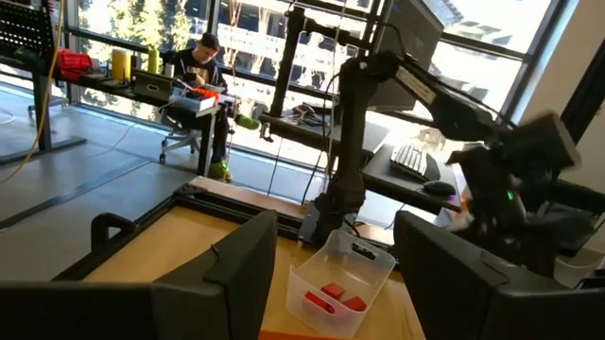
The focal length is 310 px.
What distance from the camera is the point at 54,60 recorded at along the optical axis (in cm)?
180.8

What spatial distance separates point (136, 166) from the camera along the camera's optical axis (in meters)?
2.765

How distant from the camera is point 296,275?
0.492 metres

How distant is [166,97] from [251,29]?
5.952ft

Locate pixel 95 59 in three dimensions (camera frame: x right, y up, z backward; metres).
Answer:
(-1.549, 0.836, -2.236)

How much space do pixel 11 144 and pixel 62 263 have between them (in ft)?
5.587

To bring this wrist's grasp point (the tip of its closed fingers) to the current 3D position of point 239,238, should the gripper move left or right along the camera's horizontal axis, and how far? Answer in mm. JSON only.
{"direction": "left", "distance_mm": 28}

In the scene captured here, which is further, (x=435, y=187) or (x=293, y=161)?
(x=293, y=161)

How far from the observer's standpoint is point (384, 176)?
1.083m

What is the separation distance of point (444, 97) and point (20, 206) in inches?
97.82

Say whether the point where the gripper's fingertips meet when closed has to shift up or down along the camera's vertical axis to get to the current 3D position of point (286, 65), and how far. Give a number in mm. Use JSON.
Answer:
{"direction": "up", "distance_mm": 406}

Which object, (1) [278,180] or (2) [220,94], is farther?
(1) [278,180]

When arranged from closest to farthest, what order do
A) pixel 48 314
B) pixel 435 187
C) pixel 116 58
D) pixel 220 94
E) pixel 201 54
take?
pixel 48 314 → pixel 435 187 → pixel 116 58 → pixel 220 94 → pixel 201 54

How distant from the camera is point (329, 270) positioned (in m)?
0.622

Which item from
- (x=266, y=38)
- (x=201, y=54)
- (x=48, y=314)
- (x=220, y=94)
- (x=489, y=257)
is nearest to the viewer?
(x=48, y=314)

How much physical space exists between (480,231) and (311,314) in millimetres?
282

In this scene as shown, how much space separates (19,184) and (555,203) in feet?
14.979

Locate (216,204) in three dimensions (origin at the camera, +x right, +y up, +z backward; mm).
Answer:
(-219, -78, -749)

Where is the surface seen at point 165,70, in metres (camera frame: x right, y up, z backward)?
(-1.075, 0.791, -2.342)

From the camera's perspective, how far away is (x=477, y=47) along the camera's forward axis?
3151 millimetres

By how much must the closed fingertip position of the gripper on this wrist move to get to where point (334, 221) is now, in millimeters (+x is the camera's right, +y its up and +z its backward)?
(54, -89, -569)

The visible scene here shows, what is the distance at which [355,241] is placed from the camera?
2.130 feet

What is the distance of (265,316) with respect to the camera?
495mm

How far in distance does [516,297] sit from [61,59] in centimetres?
255.0

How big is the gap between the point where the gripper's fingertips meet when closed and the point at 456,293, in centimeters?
4.9

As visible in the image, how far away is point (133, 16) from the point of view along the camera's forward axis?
3.331 meters

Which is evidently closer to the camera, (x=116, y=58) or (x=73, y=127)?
(x=116, y=58)
